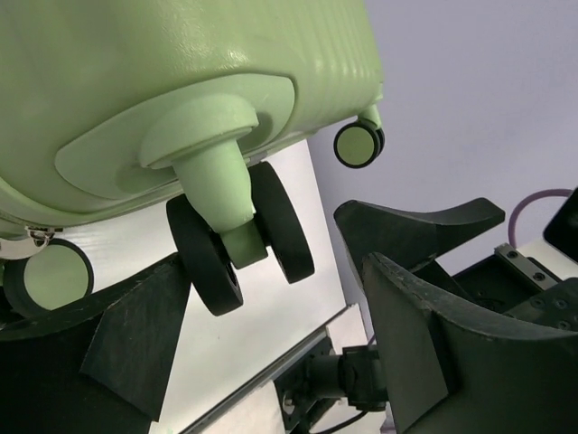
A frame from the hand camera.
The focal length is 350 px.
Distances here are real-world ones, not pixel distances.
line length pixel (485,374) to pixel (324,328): 0.623 m
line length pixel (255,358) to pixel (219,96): 0.424 m
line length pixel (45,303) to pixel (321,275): 0.527 m
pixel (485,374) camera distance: 0.062 m
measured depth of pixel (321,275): 0.708 m
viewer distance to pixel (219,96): 0.108 m
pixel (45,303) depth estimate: 0.233 m
